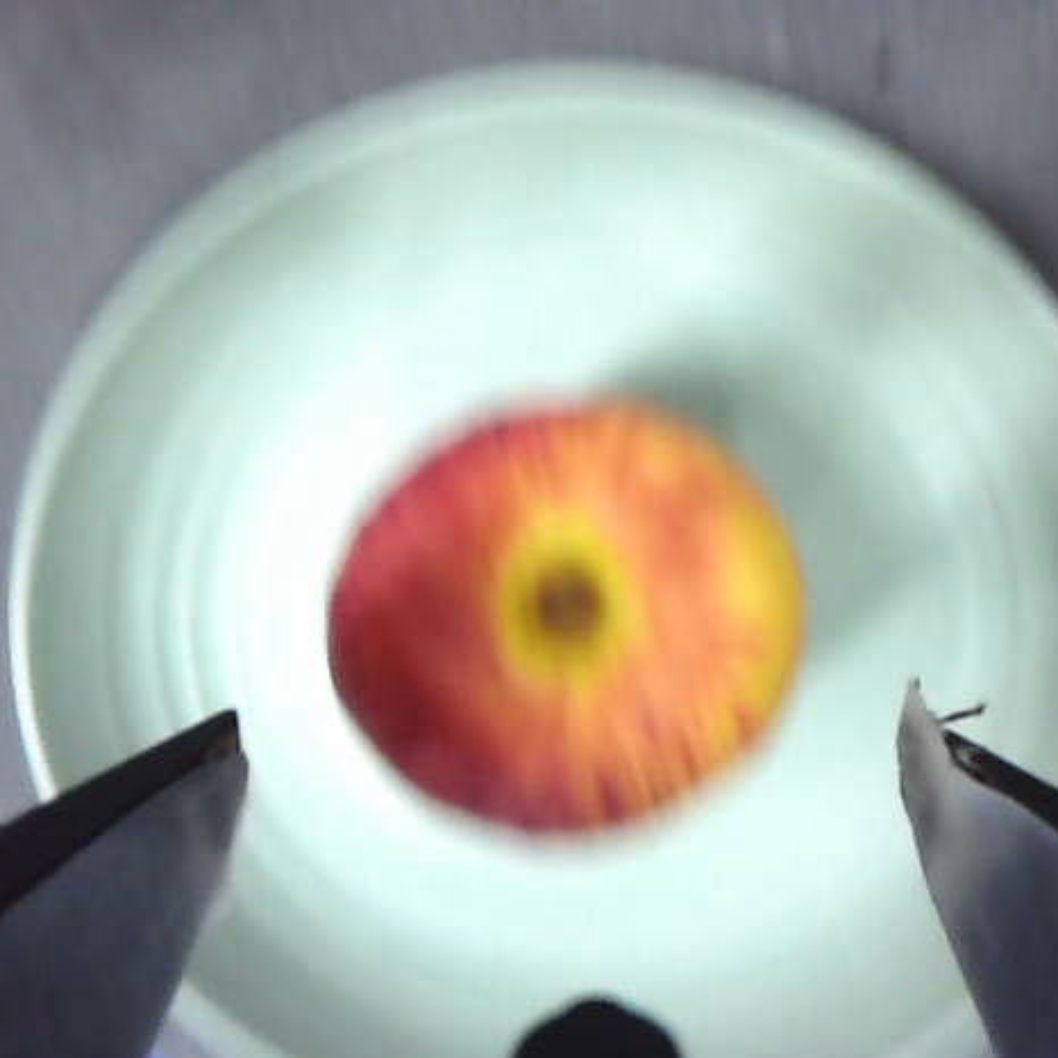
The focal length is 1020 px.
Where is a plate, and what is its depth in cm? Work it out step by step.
Location: (244, 339)
Opposite edges: (588, 64), (588, 995)
Size in the image = 995 - 64 = 931 px
Physical size ≈ 18.1 cm
Depth = focal length * physical size / size in the image = 1020 * 18.1 / 931 = 19.8 cm
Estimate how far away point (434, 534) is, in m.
0.135
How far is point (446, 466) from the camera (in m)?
0.136
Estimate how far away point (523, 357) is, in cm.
20.2
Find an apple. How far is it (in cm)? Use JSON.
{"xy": [564, 611], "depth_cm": 13.6}
